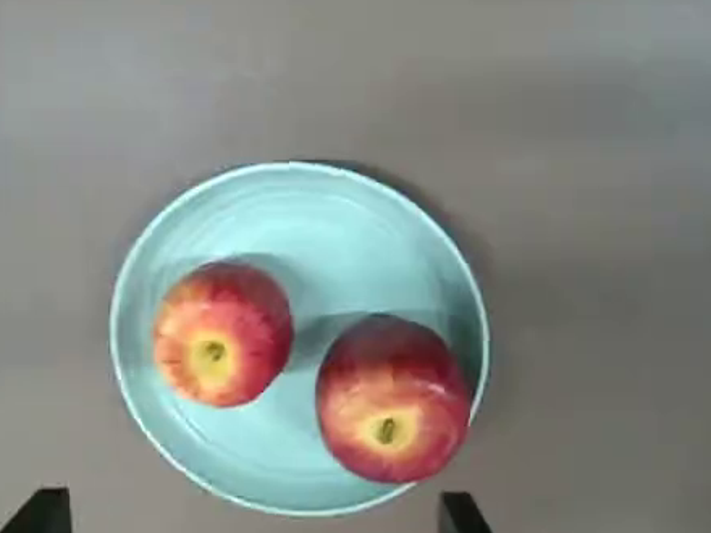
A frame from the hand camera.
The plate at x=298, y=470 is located 0.215 m from the end effector's fingertips.
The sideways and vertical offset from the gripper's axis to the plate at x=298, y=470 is 0.008 m right and 0.076 m down.
